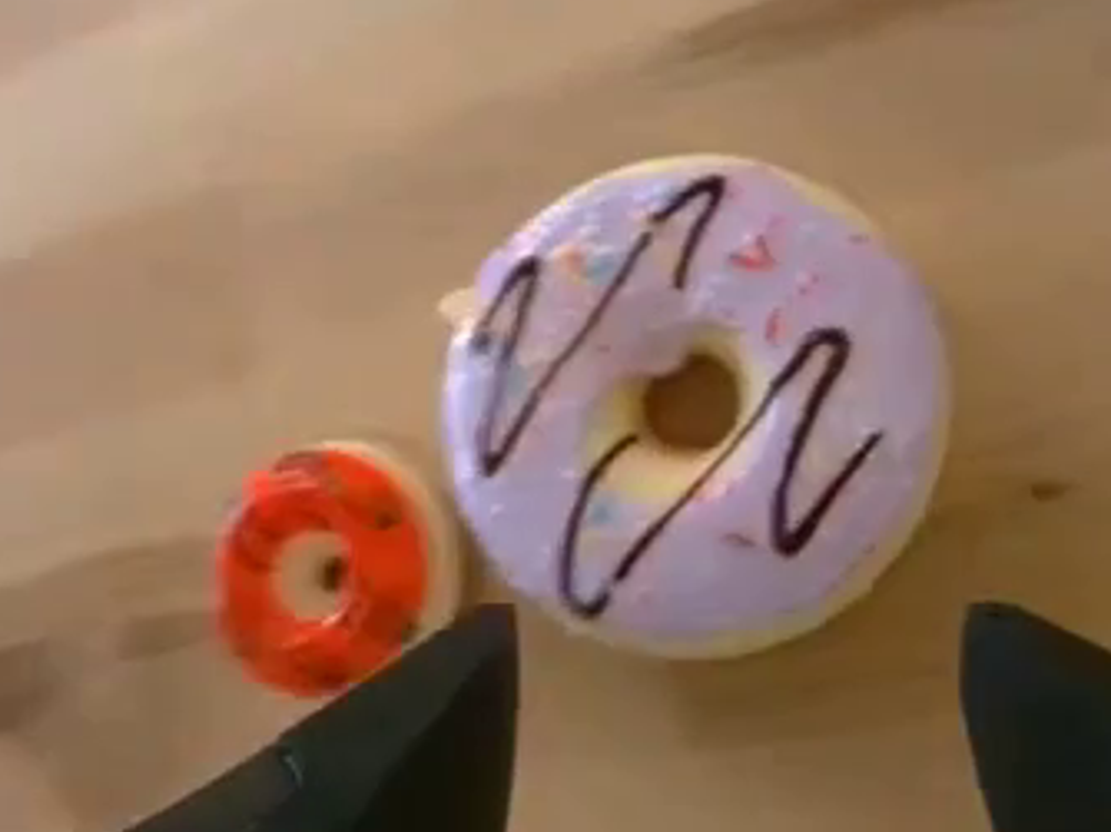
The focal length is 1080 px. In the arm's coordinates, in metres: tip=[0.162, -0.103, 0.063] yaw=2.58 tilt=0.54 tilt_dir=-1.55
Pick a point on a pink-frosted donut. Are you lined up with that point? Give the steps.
Pink-frosted donut: at (691, 551)
Spot straight below the gripper: (866, 631)
Gap right in the picture ≈ -0.021 m
Gap up in the picture ≈ 0.013 m
Picture right, in the arm's axes = (cos(yaw), sin(yaw)) = (cos(2.58), sin(2.58)) = (-0.846, 0.533)
Picture up, in the arm's axes = (-sin(yaw), cos(yaw)) = (-0.533, -0.846)
Move = gap right * picture right + gap up * picture up = -0.021 * (-0.846, 0.533) + 0.013 * (-0.533, -0.846) = (0.011, -0.022) m
Target = tip + move = (0.162, -0.103) + (0.011, -0.022) = (0.173, -0.125) m
Distance to move = sqrt(0.011^2 + (-0.022)^2) = 0.025 m
Lined up (within 0.02 m)? 0.025 >= 0.02, so no
